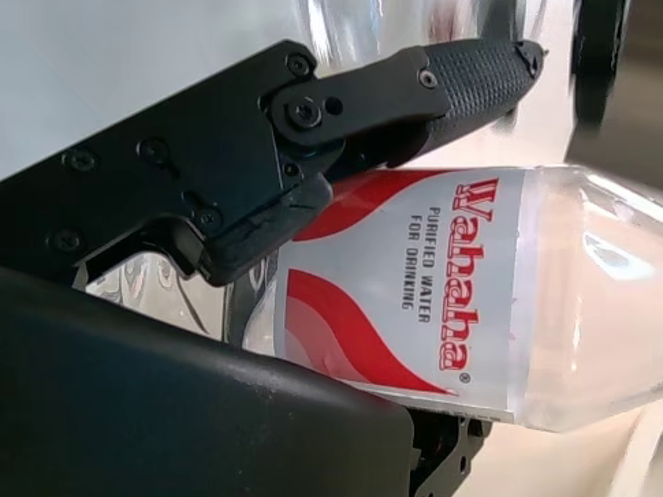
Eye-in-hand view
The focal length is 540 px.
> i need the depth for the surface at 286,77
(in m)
~0.085 metres
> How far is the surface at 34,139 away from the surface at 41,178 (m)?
~0.108 metres
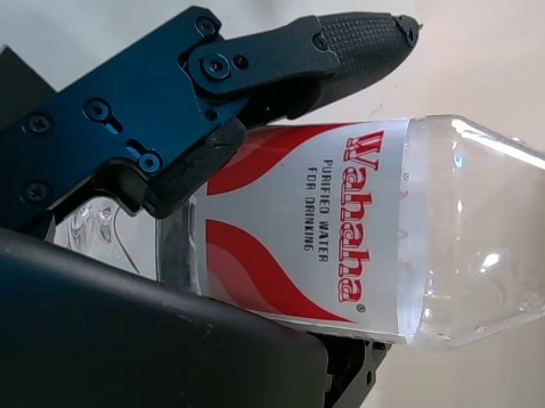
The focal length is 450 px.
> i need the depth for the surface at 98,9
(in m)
~0.230 metres
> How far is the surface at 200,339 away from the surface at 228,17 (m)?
~0.304 metres
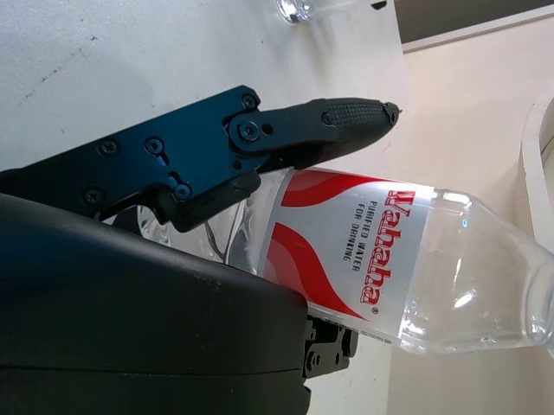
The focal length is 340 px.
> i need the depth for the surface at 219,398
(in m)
~0.067 metres
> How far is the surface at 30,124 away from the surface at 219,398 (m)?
~0.107 metres
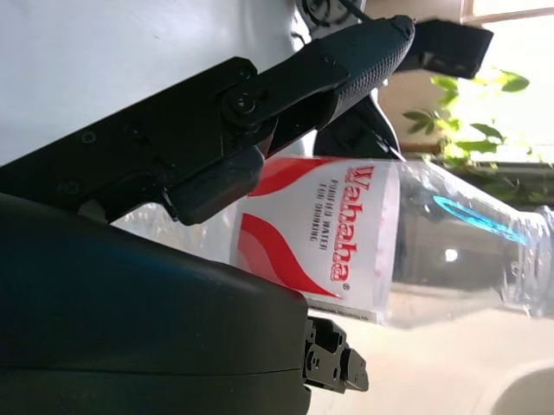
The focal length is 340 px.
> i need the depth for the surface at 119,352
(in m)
~0.053 metres
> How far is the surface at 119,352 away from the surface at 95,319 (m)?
~0.007 metres
